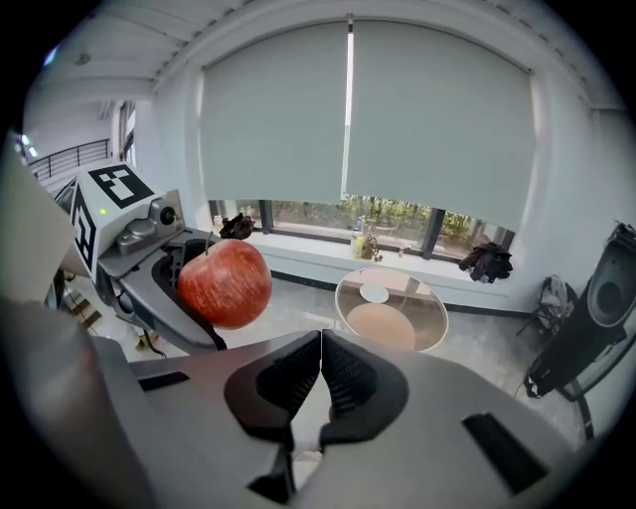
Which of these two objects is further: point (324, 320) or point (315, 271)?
point (315, 271)

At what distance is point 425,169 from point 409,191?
22.7 cm

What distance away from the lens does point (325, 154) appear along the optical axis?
1.137 m

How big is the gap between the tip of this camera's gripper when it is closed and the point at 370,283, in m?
0.905

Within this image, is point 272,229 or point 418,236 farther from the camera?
point 272,229

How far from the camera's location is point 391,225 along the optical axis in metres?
1.460

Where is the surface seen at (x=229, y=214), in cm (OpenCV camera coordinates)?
(-137.8, -61.6, 205.3)

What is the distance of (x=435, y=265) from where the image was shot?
4.067 feet

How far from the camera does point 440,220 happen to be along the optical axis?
1.133 meters

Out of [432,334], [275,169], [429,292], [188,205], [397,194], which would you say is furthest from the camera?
[188,205]

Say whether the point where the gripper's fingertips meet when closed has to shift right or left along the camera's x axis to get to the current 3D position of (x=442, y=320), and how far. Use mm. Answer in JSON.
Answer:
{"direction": "right", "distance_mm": 672}

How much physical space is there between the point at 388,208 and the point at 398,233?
0.954 feet

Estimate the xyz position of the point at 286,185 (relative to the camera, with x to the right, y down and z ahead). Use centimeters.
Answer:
(-31.5, -66.7, 135.6)

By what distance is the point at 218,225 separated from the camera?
1.653 m

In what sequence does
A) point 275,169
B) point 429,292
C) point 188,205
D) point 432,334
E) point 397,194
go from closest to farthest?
point 432,334 → point 429,292 → point 397,194 → point 275,169 → point 188,205

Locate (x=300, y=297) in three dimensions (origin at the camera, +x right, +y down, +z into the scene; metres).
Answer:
(-0.186, 0.427, 1.445)

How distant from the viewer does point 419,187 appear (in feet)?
3.445

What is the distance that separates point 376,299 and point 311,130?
54.51 inches

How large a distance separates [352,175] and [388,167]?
303 millimetres

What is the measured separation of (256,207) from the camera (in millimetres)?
1847

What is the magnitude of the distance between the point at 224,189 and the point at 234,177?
235mm

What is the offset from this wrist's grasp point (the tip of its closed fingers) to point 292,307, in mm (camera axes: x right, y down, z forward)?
(-240, 437, 1225)

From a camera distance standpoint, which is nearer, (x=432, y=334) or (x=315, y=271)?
(x=432, y=334)

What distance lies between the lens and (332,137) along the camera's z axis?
41.62 inches

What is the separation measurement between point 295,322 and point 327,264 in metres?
0.583

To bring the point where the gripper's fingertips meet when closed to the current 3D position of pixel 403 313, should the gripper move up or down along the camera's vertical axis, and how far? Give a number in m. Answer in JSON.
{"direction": "down", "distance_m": 0.269}

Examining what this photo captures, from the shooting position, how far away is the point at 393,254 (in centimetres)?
140.4
